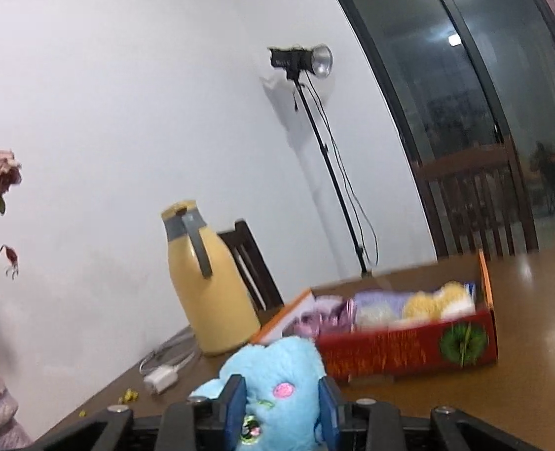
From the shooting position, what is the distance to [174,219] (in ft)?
2.339

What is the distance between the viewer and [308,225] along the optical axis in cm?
201.4

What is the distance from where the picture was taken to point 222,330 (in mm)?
699

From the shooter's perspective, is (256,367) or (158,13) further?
(158,13)

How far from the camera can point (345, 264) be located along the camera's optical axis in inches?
85.09

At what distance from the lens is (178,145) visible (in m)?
1.278

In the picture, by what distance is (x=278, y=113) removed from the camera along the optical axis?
6.959ft

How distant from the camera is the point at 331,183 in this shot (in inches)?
83.10

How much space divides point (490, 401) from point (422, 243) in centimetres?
180.0

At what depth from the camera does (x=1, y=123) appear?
27.37 inches

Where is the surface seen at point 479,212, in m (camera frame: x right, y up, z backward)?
(0.772, 0.081, -1.263)

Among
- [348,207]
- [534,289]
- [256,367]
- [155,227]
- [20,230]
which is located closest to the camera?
[256,367]

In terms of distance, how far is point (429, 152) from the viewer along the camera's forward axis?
1965mm

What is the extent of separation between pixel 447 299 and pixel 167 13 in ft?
5.443

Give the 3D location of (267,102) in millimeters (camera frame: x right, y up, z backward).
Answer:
(-60, 719, -2047)

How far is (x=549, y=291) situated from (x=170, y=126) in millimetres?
1231

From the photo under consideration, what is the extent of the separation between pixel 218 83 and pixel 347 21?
894 mm

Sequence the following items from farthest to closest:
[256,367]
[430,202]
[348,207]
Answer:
[348,207]
[430,202]
[256,367]

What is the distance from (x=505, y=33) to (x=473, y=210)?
125.9 centimetres

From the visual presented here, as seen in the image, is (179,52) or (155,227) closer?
(155,227)

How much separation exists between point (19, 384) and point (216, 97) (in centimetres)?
138.5

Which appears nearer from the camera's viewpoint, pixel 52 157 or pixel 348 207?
pixel 52 157

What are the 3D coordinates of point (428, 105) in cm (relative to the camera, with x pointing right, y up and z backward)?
(84.9, 72.2, -191.1)
